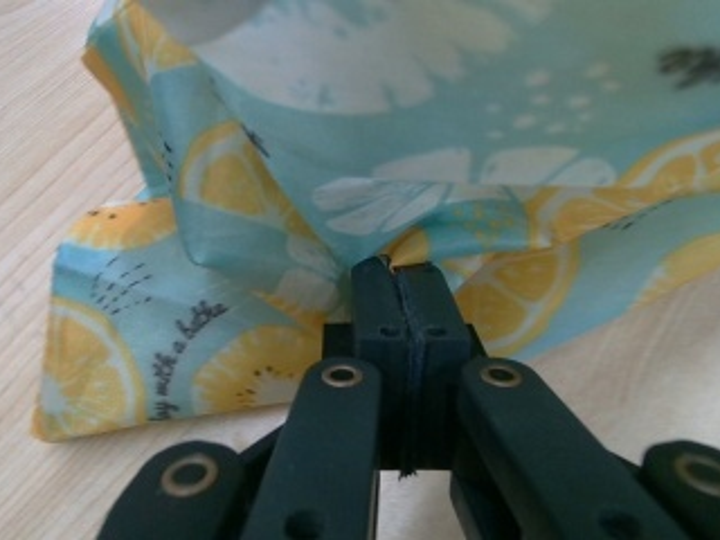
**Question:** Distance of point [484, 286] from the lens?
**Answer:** 11.9 cm

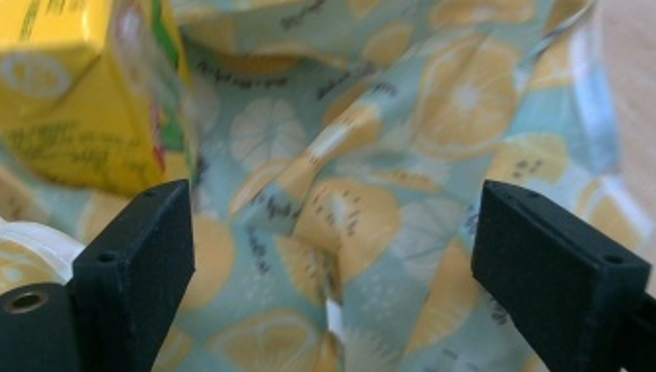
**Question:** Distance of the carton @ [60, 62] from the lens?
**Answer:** 9.2 cm

